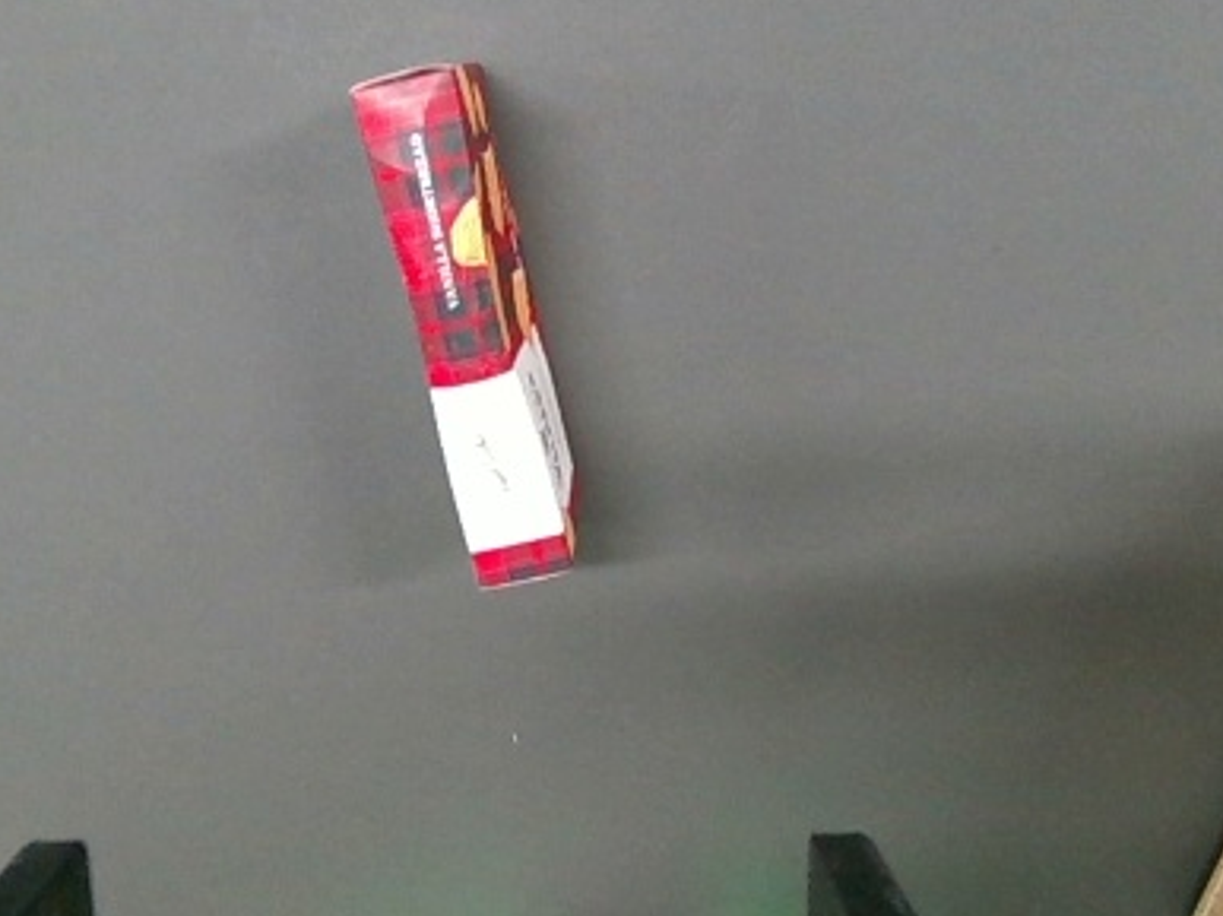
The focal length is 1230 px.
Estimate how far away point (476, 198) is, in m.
0.480
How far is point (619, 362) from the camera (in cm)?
59.7
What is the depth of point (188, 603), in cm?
64.3
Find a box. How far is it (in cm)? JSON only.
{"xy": [467, 324], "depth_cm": 48.8}
